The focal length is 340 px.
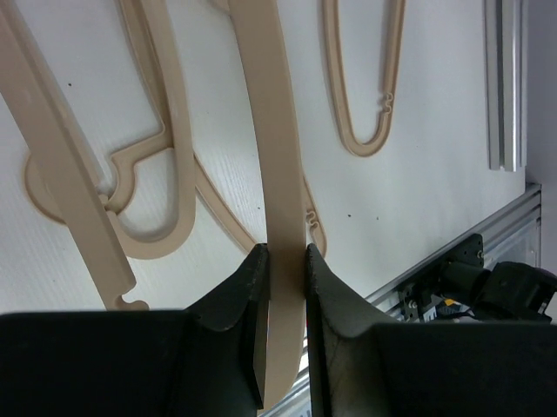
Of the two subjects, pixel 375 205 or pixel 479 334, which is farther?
pixel 375 205

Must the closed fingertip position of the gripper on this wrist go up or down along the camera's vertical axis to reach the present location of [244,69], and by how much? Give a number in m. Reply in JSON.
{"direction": "up", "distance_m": 0.068}

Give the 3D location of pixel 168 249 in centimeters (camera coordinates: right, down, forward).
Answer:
(-10.4, 3.7, 30.7)

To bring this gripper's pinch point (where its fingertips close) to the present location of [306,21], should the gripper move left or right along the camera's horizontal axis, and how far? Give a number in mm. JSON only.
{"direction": "right", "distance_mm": 23}

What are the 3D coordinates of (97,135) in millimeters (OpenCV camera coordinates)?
(-149, -59, 271)

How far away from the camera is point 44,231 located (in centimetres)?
26.5

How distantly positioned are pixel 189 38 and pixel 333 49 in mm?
156

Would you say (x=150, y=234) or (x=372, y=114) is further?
(x=372, y=114)

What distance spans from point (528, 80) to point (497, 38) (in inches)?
5.73

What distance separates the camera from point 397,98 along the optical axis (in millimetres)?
429

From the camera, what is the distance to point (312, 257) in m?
0.12

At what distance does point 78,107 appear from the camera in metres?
0.26

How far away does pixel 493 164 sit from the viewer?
56.1 cm

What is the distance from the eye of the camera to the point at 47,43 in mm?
244

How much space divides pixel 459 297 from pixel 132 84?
0.50 m

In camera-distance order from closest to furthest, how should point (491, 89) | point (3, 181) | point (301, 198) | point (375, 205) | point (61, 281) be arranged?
1. point (301, 198)
2. point (3, 181)
3. point (61, 281)
4. point (375, 205)
5. point (491, 89)

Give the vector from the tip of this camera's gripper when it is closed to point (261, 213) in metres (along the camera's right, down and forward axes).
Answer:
(-0.024, -0.015, 0.212)

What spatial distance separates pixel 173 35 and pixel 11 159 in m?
0.16

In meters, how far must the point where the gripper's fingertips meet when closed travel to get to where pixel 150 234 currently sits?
0.20

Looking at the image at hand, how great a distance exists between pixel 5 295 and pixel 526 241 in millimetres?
823

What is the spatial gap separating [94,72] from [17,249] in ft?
0.49

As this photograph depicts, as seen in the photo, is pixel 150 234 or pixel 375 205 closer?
pixel 150 234

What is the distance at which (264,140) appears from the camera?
0.13m

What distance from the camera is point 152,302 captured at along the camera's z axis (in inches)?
12.60

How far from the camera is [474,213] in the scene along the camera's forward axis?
571 millimetres

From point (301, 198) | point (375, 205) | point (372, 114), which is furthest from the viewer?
point (375, 205)

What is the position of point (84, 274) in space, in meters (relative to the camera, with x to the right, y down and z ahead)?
(-0.168, 0.055, 0.286)
